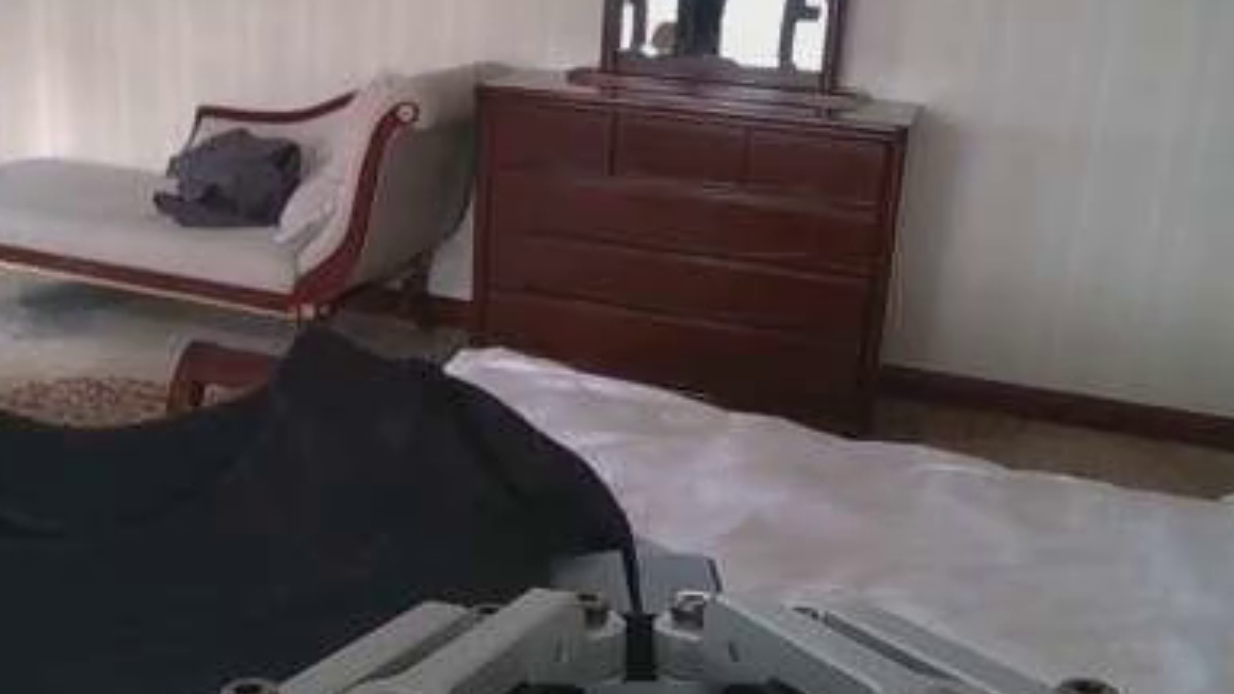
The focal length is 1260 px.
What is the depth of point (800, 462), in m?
1.711
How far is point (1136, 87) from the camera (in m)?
3.380
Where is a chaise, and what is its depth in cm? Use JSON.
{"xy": [100, 212], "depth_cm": 380.2}
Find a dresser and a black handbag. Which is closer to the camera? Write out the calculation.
Dresser: at (688, 231), depth: about 336.6 cm
Black handbag: at (231, 180), depth: about 371.2 cm
Comparison: 336.6 < 371.2
Answer: dresser
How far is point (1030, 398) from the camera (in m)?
3.649
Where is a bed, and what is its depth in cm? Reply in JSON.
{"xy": [992, 535], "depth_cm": 157.1}
